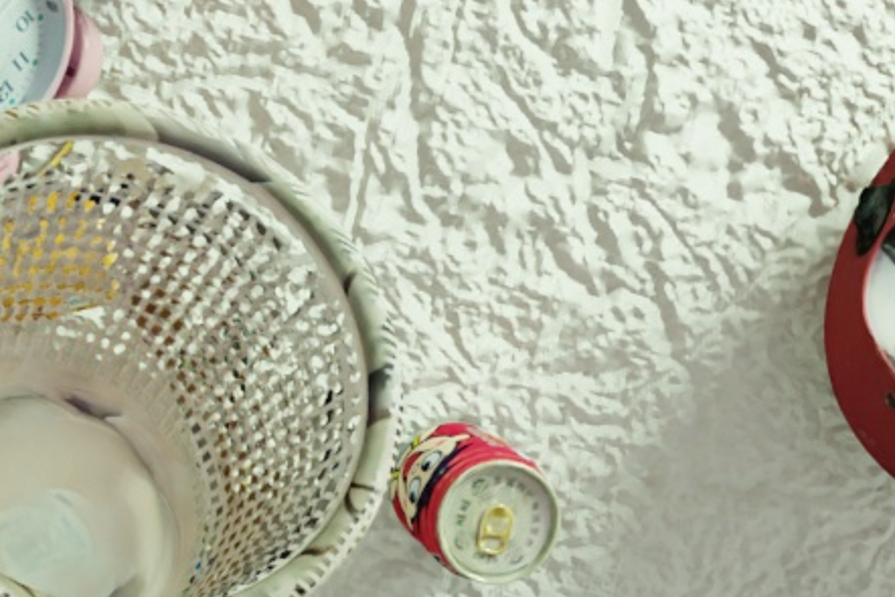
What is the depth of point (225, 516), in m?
0.913
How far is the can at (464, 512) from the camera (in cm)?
90.7
